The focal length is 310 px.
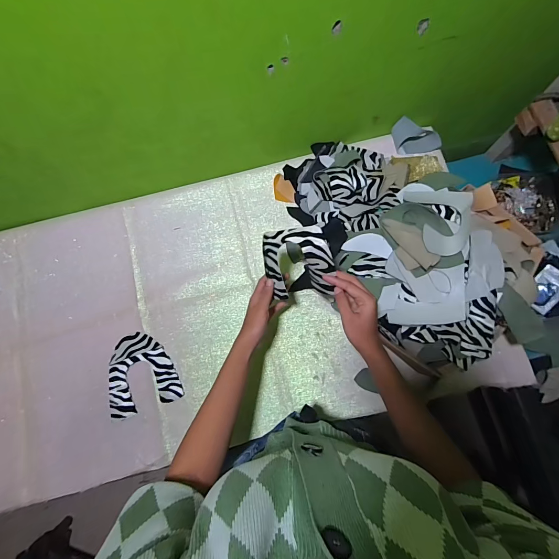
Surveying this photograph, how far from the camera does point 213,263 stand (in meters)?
0.728

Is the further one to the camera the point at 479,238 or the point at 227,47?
the point at 479,238

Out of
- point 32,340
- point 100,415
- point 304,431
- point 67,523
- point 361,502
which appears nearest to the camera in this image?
point 361,502

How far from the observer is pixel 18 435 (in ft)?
2.201

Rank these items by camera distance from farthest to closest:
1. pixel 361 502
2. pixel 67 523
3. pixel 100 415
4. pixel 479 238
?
pixel 67 523 → pixel 100 415 → pixel 479 238 → pixel 361 502

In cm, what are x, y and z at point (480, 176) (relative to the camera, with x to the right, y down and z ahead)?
(59.7, -30.5, 93.6)

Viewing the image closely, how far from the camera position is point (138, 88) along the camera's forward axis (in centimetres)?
50.9

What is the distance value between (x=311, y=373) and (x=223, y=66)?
58.5 cm

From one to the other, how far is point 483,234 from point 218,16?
54.7cm

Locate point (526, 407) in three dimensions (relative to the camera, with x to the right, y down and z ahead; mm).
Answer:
(587, 304, 748)

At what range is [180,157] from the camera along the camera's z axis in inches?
26.68

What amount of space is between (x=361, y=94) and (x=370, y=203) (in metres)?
0.219

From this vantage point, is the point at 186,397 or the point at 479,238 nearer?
the point at 479,238

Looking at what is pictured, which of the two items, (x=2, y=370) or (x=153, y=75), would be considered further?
(x=2, y=370)

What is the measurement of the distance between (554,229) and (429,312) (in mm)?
560

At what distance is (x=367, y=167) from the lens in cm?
70.8

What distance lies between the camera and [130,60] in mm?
465

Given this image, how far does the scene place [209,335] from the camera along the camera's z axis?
2.277 ft

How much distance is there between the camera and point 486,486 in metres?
0.366

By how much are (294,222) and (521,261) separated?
1.478 ft

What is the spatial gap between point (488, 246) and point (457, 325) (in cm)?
15.5

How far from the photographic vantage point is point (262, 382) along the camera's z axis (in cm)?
66.9

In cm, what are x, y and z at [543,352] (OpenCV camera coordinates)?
(65.0, 18.0, 77.5)
